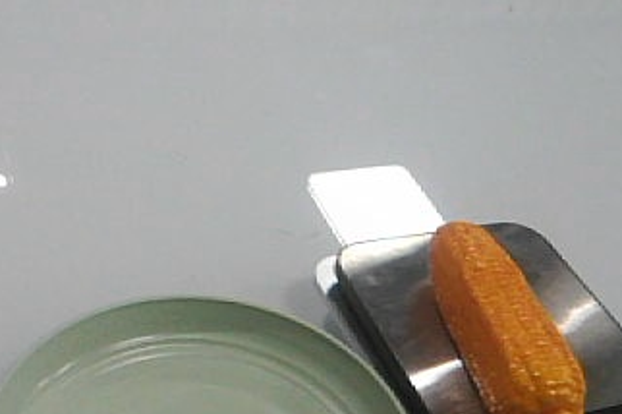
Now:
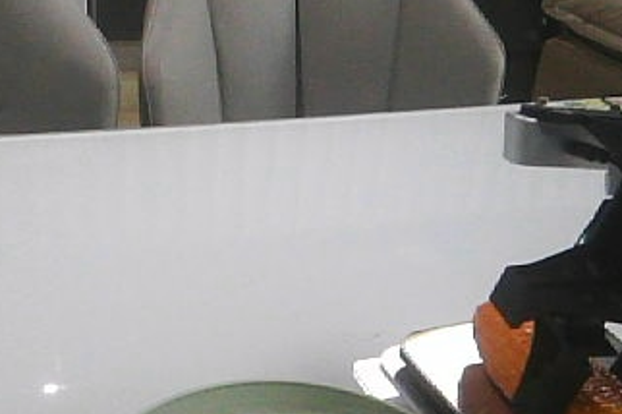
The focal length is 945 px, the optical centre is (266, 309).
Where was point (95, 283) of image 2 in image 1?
[13, 154]
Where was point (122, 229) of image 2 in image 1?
[47, 85]
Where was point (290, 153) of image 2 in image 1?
out of view
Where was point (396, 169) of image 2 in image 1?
[356, 22]
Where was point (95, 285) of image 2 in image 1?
[13, 157]
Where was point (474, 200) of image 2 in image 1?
[435, 66]
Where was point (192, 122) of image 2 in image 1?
out of view
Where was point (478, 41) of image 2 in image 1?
out of view
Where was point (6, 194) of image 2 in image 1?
out of view
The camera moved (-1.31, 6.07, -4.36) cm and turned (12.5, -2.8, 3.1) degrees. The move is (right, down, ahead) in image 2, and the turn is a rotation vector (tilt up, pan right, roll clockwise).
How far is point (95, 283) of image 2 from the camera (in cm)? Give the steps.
Match in image 1: (13, 154)
Lens distortion: small
Without the rotation = (13, 154) rotated by (-12.5, 2.8, -3.1) degrees = (62, 374)
Parallax in y = 374 - 283 = 91 px
Pixels from centre = 374 - 309 = 65 px
Depth = (focal length * move down - pixels from centre * move ahead) / parallax = (945 * 6.07 - 65 * (-4.36)) / 91 = (5736.15 - (-283.4)) / 91 = 6019.55 / 91 = 66.1 cm
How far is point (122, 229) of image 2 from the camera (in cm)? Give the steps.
Match in image 1: (47, 85)
Lens distortion: small
Without the rotation = (47, 85) rotated by (-12.5, 2.8, -3.1) degrees = (94, 307)
Parallax in y = 307 - 229 = 78 px
Pixels from centre = 307 - 309 = -2 px
Depth = (focal length * move down - pixels from centre * move ahead) / parallax = (945 * 6.07 - (-2) * (-4.36)) / 78 = (5736.15 - 8.72) / 78 = 5727.43 / 78 = 73.4 cm
